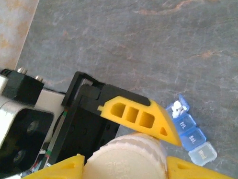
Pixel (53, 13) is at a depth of 56.9 centimetres.
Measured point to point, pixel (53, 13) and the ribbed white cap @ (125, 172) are 59.0 centimetres apart.
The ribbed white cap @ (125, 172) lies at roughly 7.7 centimetres from the camera.
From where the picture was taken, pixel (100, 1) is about 47.2 centimetres away.
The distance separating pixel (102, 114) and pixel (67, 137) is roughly 3.6 centimetres.
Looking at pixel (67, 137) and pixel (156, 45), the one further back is pixel (156, 45).
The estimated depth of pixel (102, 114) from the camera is 14.3 centimetres.
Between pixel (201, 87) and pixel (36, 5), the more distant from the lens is pixel (36, 5).
